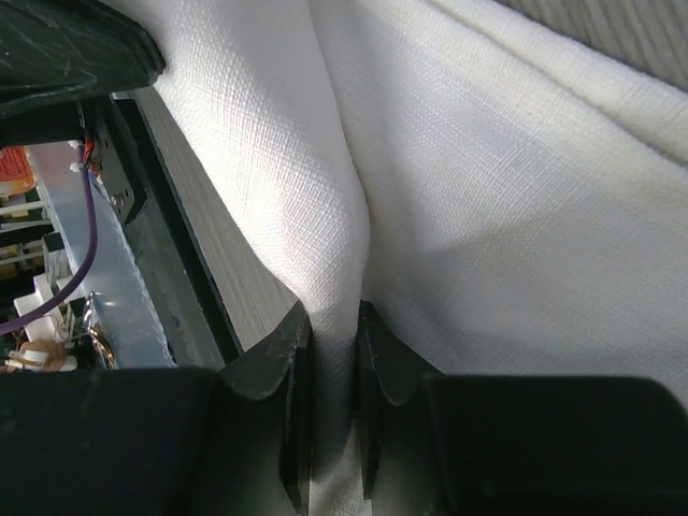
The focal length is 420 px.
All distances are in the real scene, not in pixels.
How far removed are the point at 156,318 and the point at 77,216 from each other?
8.84 inches

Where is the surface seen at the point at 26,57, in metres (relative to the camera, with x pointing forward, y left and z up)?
(0.090, 0.069, 0.043)

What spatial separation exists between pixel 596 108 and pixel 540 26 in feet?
0.066

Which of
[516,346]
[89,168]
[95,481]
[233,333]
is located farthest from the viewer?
[89,168]

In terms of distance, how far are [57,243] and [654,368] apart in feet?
2.518

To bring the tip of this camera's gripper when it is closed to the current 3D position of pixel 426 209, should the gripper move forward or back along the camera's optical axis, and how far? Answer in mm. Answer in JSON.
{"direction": "back", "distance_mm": 30}

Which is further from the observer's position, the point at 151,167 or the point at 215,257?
the point at 151,167

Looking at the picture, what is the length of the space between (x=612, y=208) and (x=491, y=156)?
0.093ft

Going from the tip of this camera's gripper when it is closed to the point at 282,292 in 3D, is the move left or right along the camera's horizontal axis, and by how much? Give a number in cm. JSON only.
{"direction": "left", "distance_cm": 2.7}

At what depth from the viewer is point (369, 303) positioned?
13.3 centimetres

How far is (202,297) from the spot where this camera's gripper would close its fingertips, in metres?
0.175

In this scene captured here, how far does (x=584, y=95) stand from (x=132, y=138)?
296mm

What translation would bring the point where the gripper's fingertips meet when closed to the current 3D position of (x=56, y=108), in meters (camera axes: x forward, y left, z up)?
(0.146, 0.202, 0.124)

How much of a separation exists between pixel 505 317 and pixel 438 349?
0.094ft

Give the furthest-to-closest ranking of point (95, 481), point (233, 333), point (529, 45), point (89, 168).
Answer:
point (89, 168) → point (233, 333) → point (529, 45) → point (95, 481)

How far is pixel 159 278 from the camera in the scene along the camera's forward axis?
336 millimetres

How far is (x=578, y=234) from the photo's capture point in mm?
90

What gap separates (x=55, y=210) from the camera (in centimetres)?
62.7

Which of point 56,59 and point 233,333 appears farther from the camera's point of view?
point 233,333

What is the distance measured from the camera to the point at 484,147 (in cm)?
10.1

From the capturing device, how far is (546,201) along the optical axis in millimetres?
93

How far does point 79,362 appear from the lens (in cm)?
84.5

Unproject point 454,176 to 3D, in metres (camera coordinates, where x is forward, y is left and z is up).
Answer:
(0.109, -0.028, 0.021)

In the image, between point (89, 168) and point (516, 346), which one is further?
point (89, 168)

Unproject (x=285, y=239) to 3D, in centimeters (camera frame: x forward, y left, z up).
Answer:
(10.6, 1.5, 0.5)

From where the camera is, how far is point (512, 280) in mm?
106

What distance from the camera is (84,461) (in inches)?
1.18
